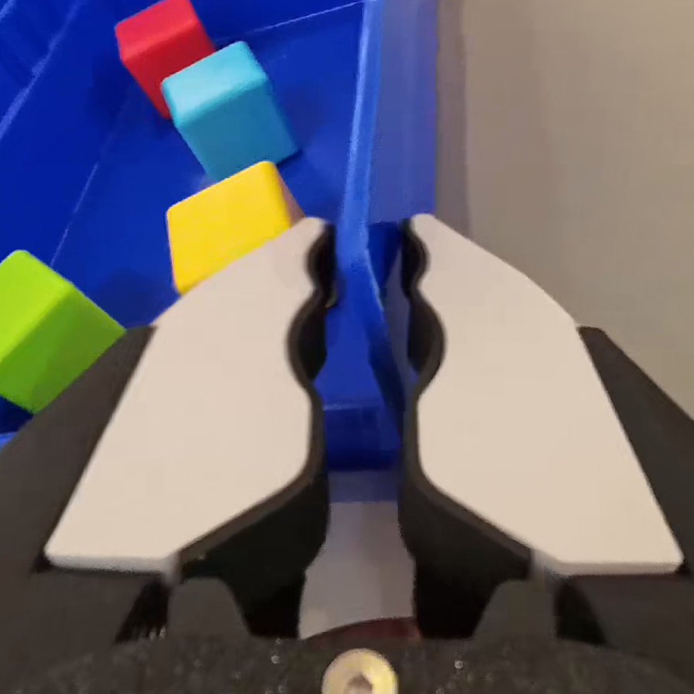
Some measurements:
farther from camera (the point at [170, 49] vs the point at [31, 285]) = point at [170, 49]
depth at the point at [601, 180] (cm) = 20.6
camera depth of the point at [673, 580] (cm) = 6.4
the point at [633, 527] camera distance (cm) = 6.8
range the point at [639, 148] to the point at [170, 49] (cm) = 21.4
